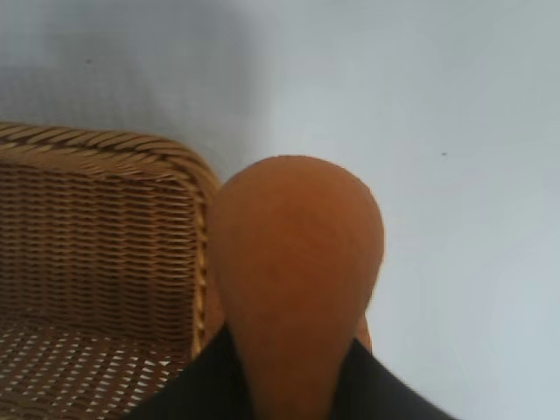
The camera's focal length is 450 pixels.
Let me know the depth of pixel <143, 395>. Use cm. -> 28.8 cm
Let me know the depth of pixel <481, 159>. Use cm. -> 27.3 cm
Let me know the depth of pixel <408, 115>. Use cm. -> 27.8 cm
